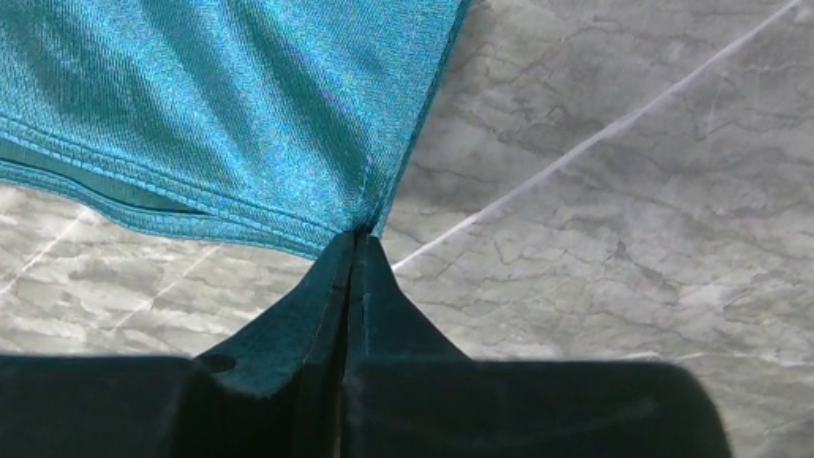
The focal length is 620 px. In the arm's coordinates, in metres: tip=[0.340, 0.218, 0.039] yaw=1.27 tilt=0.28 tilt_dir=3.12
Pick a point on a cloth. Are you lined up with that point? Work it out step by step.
Cloth: at (169, 13)
Where the gripper would land: (364, 199)
Offset right in the image: about -0.045 m
Offset up in the image: about 0.050 m
Image right, in the arm's axes = (cos(yaw), sin(yaw)) = (cos(1.27), sin(1.27)) = (0.296, 0.955)
Image up, in the arm's axes = (-sin(yaw), cos(yaw)) = (-0.955, 0.296)
Move = offset right * image right + offset up * image up = -0.045 * (0.296, 0.955) + 0.050 * (-0.955, 0.296) = (-0.061, -0.028) m
Target = tip + move = (0.340, 0.218) + (-0.061, -0.028) = (0.279, 0.190) m
Length of the move = sqrt((-0.061)^2 + (-0.028)^2) = 0.067 m
Lined up (within 0.02 m)? 0.067 >= 0.02, so no
